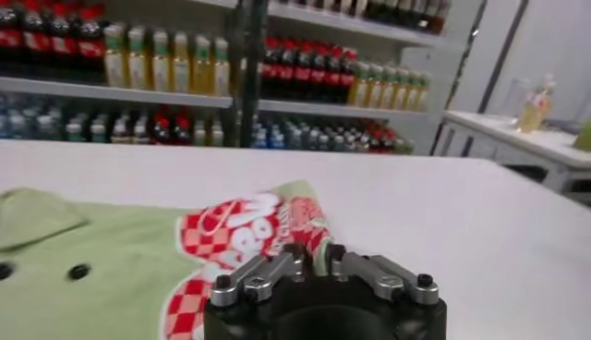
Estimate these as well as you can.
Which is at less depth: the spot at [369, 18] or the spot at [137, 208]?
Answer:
The spot at [137, 208]
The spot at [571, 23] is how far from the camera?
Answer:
96.2 inches
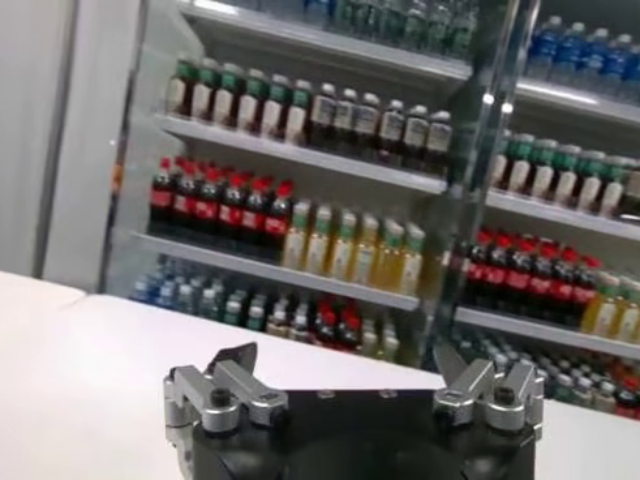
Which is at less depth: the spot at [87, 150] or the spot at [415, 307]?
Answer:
The spot at [415, 307]
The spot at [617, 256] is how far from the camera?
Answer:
64.3 inches
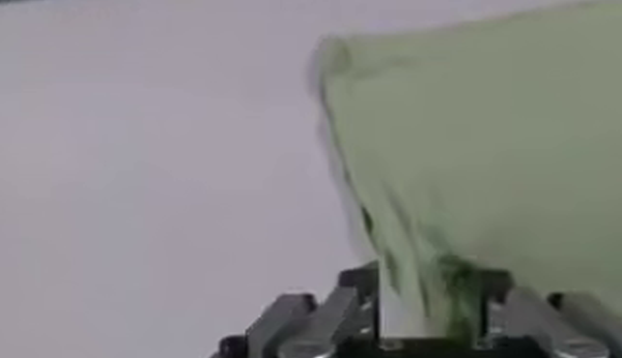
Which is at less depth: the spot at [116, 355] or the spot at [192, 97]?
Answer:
The spot at [116, 355]
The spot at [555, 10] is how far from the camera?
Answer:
18.8 inches
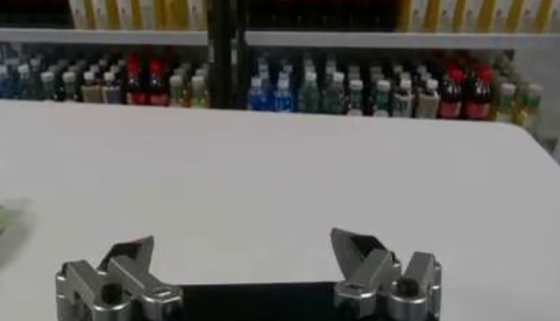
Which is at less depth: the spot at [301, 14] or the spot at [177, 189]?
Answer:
The spot at [177, 189]
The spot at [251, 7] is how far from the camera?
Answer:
50.1 inches
